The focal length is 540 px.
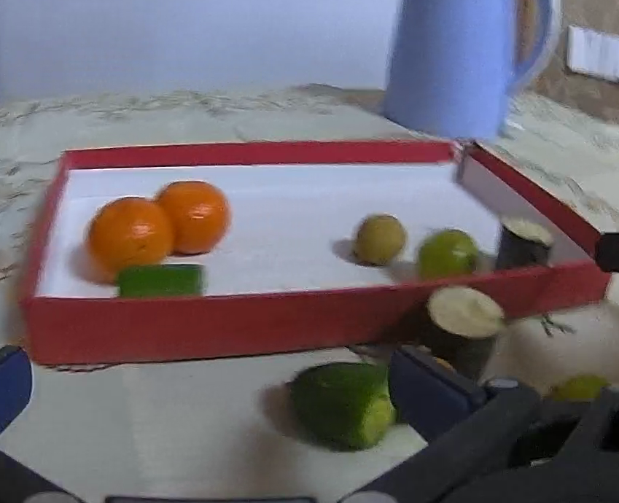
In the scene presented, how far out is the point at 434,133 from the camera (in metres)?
0.60

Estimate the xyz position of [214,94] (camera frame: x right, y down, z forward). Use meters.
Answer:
(-0.119, -0.202, 0.671)

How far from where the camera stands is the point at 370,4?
111.2 centimetres

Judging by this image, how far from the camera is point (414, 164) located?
1.414ft

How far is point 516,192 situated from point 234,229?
0.21 m

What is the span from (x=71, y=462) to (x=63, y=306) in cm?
6.1

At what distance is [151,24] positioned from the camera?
1.12m

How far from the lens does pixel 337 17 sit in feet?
3.71

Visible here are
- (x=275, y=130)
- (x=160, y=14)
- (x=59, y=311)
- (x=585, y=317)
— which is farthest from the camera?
(x=160, y=14)

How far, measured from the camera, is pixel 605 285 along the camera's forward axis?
290mm

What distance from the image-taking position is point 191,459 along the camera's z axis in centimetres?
17.7

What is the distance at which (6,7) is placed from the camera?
42.27 inches

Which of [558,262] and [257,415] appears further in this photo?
[558,262]

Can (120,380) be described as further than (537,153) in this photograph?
No

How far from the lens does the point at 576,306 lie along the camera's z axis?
29.0cm

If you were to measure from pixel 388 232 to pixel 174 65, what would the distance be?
40.18 inches

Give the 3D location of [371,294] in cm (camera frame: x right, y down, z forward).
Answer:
(2.6, 1.8, 22.8)

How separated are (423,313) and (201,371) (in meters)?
0.10

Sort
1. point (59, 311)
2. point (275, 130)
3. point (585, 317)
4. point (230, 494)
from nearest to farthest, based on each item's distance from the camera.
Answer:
point (230, 494) < point (59, 311) < point (585, 317) < point (275, 130)

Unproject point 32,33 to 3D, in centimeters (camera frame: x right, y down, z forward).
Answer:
(-65.3, -52.7, 111.1)

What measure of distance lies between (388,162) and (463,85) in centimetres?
22.5

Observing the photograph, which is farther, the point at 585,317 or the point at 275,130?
the point at 275,130

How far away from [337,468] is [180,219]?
0.511ft
